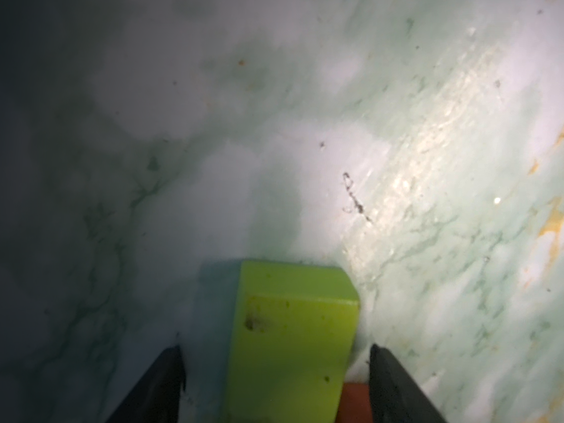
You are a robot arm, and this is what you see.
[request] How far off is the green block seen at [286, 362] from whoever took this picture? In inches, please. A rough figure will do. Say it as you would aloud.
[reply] Three inches.
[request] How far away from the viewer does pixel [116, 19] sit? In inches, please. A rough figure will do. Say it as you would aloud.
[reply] Three inches.
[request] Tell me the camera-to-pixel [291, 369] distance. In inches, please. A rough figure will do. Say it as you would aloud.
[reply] Three inches.
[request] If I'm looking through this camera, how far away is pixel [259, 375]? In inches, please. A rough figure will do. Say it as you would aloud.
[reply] Three inches.
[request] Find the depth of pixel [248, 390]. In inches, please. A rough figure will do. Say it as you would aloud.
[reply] Three inches.
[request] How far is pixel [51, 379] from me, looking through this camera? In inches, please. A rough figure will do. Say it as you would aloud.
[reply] Four inches.
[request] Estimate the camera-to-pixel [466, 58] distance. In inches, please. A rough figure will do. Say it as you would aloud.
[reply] Three inches.
